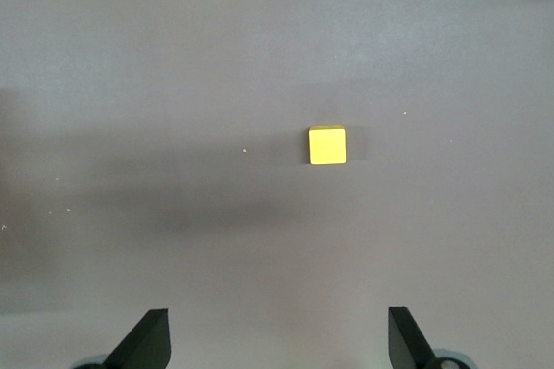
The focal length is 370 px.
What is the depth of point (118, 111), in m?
0.568
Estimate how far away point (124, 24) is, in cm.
53.5
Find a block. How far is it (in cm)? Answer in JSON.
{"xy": [327, 146], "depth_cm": 51.9}
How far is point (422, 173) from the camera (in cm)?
56.8
